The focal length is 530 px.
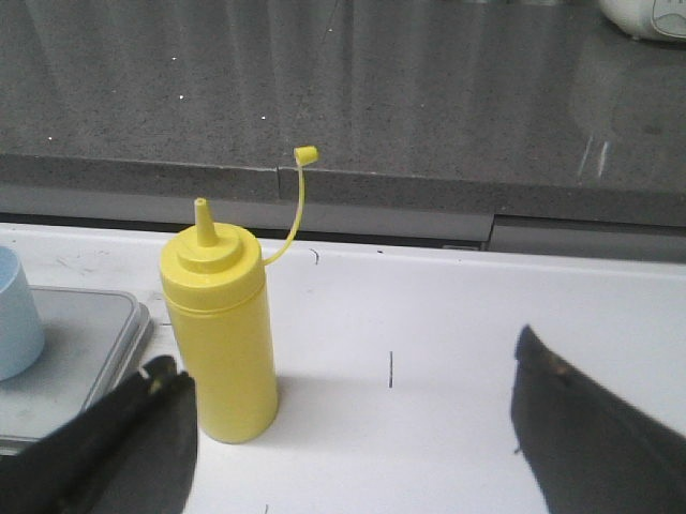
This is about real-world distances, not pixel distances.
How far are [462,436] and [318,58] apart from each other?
557 millimetres

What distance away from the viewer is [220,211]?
1.876 feet

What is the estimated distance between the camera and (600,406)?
0.280ft

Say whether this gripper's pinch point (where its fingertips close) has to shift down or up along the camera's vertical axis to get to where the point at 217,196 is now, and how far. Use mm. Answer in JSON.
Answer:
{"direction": "up", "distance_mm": 82}

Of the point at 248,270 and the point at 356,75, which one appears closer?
the point at 248,270

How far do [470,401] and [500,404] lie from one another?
0.079 ft

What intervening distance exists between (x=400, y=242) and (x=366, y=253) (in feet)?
0.144

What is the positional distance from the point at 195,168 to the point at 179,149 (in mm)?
39

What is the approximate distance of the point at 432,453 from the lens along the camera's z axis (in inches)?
15.57

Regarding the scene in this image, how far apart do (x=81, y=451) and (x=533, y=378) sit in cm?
7.9

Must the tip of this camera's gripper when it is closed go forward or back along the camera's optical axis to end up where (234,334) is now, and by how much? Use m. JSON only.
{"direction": "forward", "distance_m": 0.207}

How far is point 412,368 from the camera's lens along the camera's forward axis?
45.5 centimetres

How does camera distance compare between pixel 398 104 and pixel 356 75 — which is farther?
pixel 356 75

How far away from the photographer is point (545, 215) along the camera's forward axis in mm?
534

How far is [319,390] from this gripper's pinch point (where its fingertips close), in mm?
332

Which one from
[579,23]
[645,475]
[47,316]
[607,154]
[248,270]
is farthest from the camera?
[579,23]

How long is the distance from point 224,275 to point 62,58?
0.604m

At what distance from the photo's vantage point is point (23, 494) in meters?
0.065

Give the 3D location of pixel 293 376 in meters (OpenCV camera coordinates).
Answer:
(-0.040, 0.111, 0.446)

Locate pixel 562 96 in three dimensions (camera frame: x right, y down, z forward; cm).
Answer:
(28.0, -18.6, 67.0)

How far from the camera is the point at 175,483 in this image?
0.343 feet

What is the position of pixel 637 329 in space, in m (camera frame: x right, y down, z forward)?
(0.276, 0.079, 0.494)

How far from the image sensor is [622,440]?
76 millimetres

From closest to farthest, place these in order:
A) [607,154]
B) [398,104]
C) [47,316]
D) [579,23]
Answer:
[47,316] < [607,154] < [398,104] < [579,23]

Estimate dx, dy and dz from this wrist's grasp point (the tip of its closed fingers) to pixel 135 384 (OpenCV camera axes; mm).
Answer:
(-40, -6, -20)

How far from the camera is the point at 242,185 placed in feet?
1.766
